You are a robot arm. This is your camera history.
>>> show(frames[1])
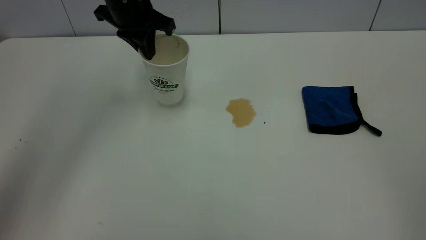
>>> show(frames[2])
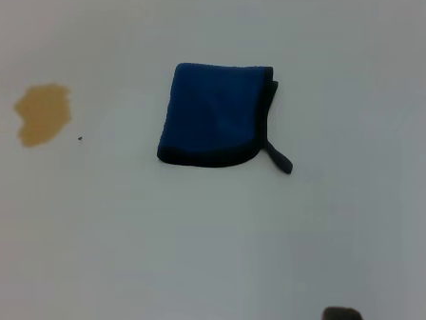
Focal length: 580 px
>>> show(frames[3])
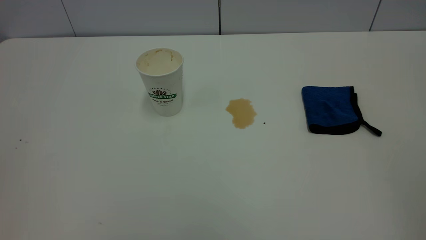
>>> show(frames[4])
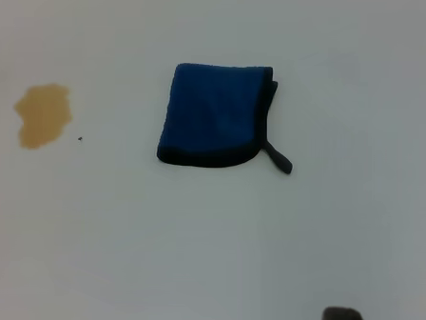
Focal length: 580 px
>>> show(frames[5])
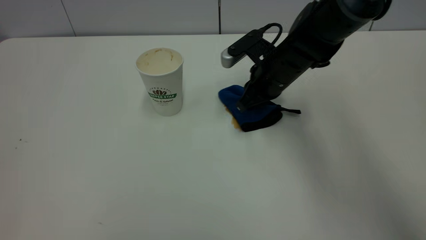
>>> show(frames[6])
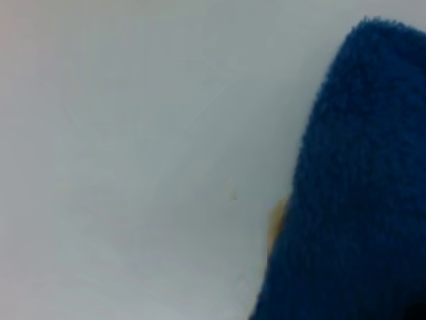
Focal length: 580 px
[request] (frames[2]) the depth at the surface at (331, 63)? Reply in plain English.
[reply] Depth: 634 mm.
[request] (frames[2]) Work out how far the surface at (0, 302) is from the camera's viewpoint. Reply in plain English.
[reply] The camera is 501 mm from the surface at (0, 302).
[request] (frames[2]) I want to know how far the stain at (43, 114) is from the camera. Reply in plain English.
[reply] It's about 617 mm away.
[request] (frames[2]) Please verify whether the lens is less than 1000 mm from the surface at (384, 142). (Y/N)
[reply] Y
